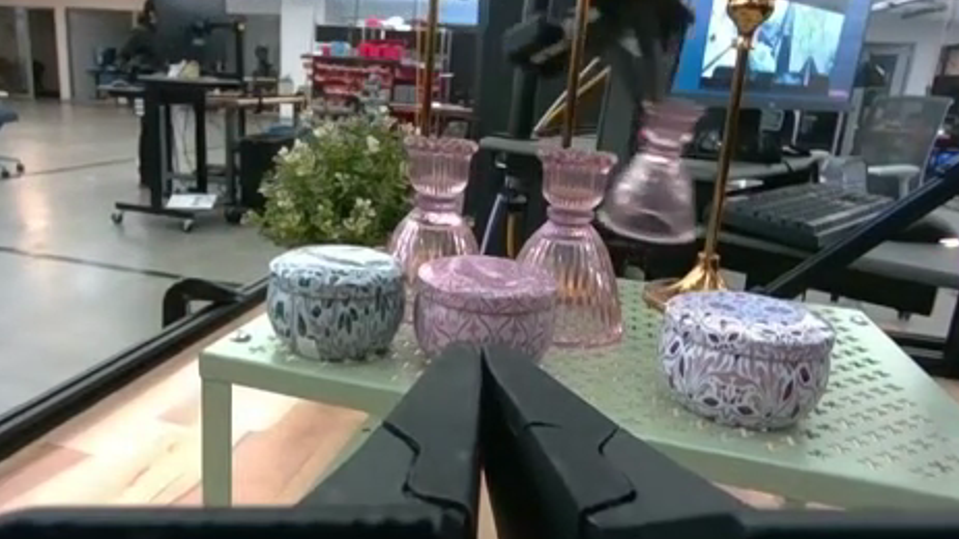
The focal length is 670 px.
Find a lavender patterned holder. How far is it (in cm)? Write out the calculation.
Pixel: (485, 297)
Endpoints: (415, 304), (555, 307)
Size in pixels = √((555 − 415)² + (307 − 304)²) = 140 px
Actual size ≈ 6.6 cm
Distance from the camera = focal length × actual size ÷ size in pixels = 670 × 6.6 ÷ 140 = 31.6 cm
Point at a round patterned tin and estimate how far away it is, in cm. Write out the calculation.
Pixel: (334, 285)
Endpoints: (268, 302), (402, 302)
Size in pixels = 402 − 268 = 134 px
Actual size ≈ 6.5 cm
Distance from the camera = focal length × actual size ÷ size in pixels = 670 × 6.5 ÷ 134 = 32.5 cm
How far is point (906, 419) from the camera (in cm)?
29.7
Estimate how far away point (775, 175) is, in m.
1.12
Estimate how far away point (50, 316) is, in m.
2.64
